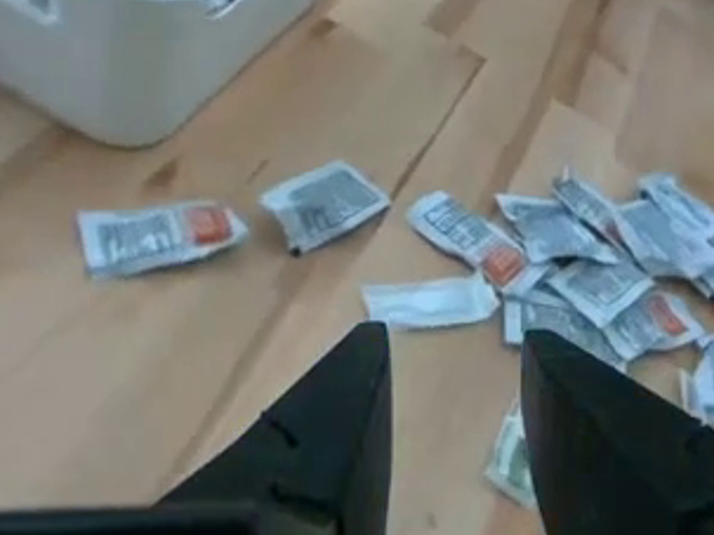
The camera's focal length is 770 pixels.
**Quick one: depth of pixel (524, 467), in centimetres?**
about 26.4 centimetres

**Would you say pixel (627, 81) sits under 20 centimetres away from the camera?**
no

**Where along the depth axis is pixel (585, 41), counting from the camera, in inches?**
about 18.3 inches

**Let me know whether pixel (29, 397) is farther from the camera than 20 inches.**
no

